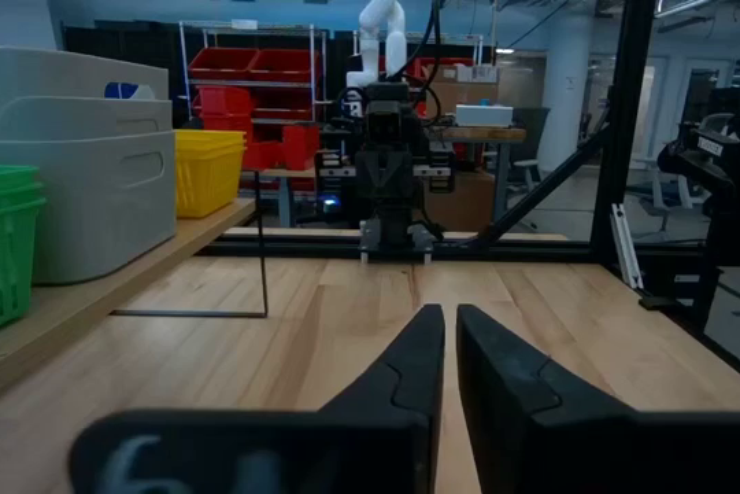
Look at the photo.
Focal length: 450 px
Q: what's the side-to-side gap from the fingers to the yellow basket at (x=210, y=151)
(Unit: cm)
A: left by 20.0
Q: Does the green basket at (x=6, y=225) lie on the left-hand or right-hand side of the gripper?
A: left
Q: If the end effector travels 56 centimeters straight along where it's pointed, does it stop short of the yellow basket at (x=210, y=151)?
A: No.
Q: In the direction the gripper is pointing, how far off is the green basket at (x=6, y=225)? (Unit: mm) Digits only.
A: 90
